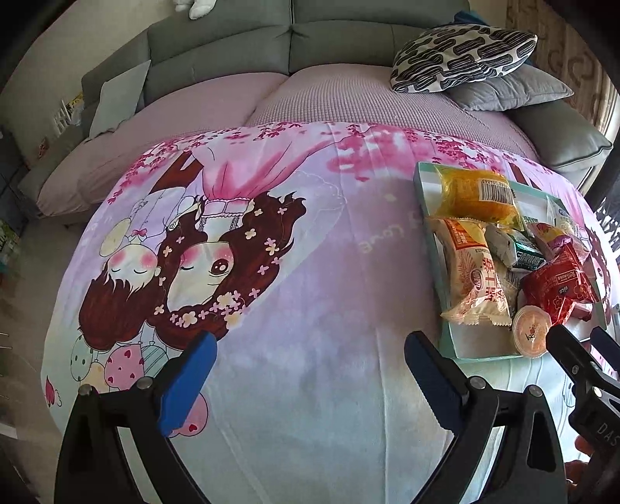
The camera is separated from the spot at (204,147) by 358mm.
The camera is separated from the spot at (421,340) by 97mm.
The camera is separated from the cartoon-print cloth at pixel (310,271) by 223mm.
The camera is separated from the spot at (253,370) by 180mm.
The camera is separated from the spot at (503,255) by 174mm.
The camera is separated from the spot at (187,84) by 715mm.
